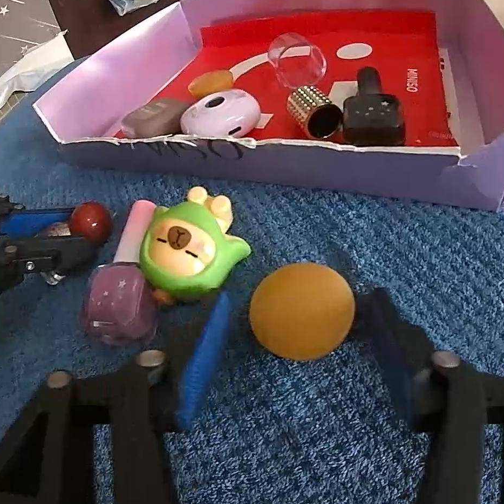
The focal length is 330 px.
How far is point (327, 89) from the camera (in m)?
0.238
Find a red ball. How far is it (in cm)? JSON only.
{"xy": [89, 220], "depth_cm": 15.9}
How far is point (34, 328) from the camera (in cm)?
14.1
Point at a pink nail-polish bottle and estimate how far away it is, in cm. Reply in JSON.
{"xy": [120, 308], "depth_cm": 12.3}
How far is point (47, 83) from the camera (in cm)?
49.2
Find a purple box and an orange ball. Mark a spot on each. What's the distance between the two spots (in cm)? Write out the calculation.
Purple box: at (491, 91), depth ≈ 16.1 cm
Orange ball: at (302, 308), depth ≈ 11.0 cm
Offset across the image ≈ 15.3 cm
Depth offset = 16.1 − 11.0 = 5.1 cm
Straight-line distance = √(offset across the image² + depth offset²) = √(15.3² + 5.1²) = 16.1 cm
